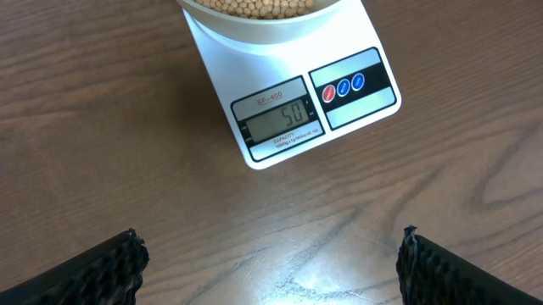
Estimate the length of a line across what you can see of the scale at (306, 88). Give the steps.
Actual size ≈ 14.9 cm
Edge pixels: (217, 93), (373, 28)
Size in the image = √((373 - 217)² + (93 - 28)²) = 169 px
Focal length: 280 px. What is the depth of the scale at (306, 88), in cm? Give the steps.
Distance = focal length × actual size / size in the image = 280 × 14.9 / 169 = 24.7 cm
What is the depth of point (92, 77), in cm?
24.7
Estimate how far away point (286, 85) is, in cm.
23.6
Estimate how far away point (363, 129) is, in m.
0.256
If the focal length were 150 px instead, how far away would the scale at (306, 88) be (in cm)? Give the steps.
Distance = focal length × actual size / size in the image = 150 × 14.9 / 169 = 13.2 cm
